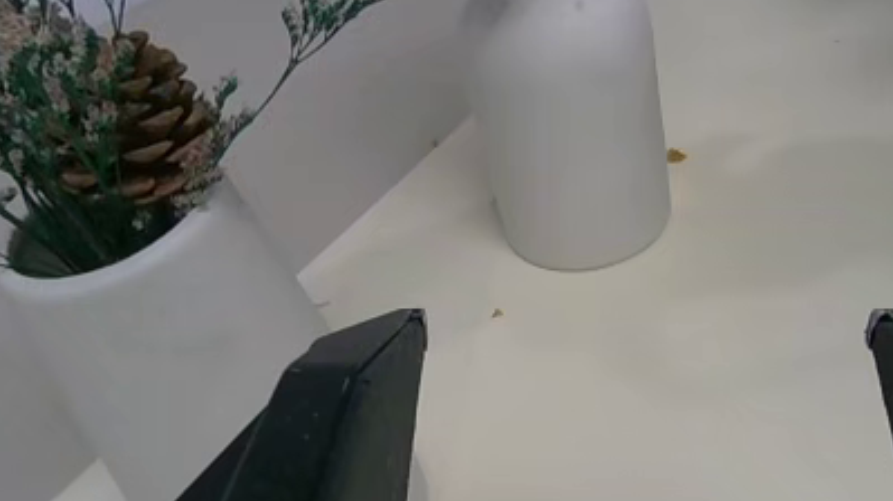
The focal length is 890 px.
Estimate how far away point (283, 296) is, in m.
0.230
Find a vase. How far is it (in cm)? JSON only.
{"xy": [556, 32], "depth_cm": 30.4}
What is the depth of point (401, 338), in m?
0.091
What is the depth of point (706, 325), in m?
0.337
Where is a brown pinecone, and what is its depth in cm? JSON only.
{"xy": [164, 121], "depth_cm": 18.7}
